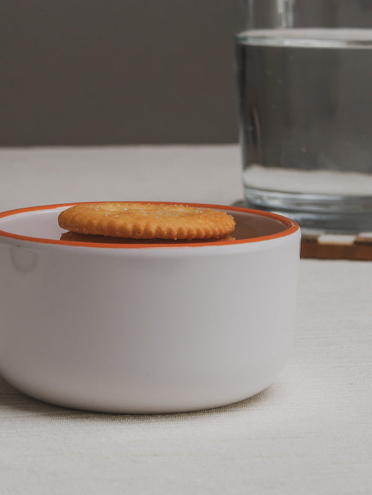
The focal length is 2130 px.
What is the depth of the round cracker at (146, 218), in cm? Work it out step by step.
Edges: (58, 218), (235, 223)
Actual size ≈ 4.3 cm
Size in the image = √((235 − 58)² + (223 − 218)²) = 177 px
Distance = focal length × actual size / size in the image = 2130 × 4.3 / 177 = 51.7 cm
